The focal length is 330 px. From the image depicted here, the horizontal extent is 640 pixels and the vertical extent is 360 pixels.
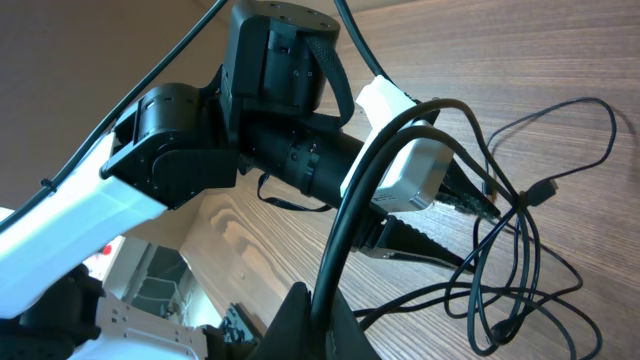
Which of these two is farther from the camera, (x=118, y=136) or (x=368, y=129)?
(x=368, y=129)

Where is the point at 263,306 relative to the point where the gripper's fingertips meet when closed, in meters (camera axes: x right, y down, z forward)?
(-0.108, 0.224, 0.563)

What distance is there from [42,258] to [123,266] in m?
2.470

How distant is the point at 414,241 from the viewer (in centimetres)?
21.2

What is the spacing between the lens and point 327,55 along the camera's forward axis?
199 millimetres

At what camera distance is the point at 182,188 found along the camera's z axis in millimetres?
225

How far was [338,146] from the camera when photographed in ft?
0.761

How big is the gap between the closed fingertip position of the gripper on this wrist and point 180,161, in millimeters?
153

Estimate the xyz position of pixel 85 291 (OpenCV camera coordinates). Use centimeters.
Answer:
(-24.8, 12.0, 34.5)

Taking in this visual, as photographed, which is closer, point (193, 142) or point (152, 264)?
point (193, 142)

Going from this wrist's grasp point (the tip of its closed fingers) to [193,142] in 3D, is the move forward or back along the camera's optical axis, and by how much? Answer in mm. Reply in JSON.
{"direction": "forward", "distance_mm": 112}

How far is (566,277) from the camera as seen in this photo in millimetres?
341

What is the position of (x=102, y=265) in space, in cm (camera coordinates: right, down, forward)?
(-122.2, 49.1, 183.4)

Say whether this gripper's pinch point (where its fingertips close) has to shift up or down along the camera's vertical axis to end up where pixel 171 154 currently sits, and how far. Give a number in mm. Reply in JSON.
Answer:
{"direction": "up", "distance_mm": 51}

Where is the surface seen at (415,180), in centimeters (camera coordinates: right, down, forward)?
(4.8, 0.1, 15.9)

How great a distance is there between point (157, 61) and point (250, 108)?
761 millimetres

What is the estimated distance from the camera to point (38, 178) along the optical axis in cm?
75.3

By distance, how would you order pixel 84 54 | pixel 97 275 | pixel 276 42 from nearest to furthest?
pixel 276 42 < pixel 84 54 < pixel 97 275

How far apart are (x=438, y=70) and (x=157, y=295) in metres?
2.681

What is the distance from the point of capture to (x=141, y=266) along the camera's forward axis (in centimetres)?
243.2

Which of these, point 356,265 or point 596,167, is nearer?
point 596,167

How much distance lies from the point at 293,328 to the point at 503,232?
0.408m

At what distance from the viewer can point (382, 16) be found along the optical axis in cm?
70.7

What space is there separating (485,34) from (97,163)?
1.821 ft

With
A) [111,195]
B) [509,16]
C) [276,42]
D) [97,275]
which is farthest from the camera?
[97,275]

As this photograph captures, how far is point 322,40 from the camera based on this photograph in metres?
0.196

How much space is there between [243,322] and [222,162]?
52.5cm
